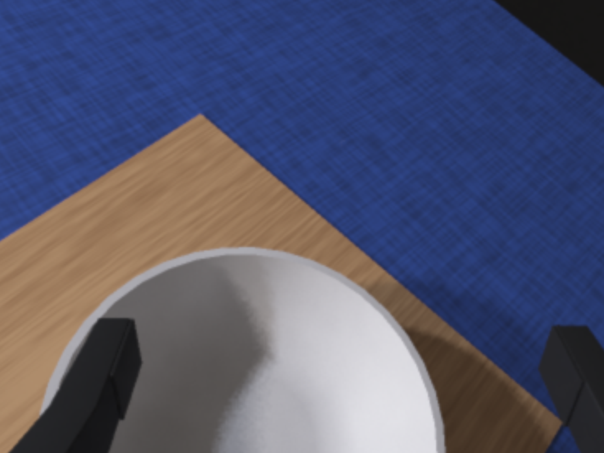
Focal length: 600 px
Does pixel <540, 252> lie farther from the camera than pixel <92, 303>? Return JSON.
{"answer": true}

Does pixel <76, 37> lie farther from the camera than the bowl at <262, 420>? Return JSON.
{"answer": true}

Does pixel <109, 203> lie farther from the camera than pixel <139, 307>? Return JSON.
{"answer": true}

what is distance of pixel <264, 326> to the camera
I need it in centimeters. Return JSON.
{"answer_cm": 22.6}

Under 30 centimetres from the camera, pixel <311, 401>? Return JSON.
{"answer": true}

Please estimate how far pixel <311, 401> lies from pixel <92, 303>. I need it in centimeters. Return JSON.
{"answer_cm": 9.1}

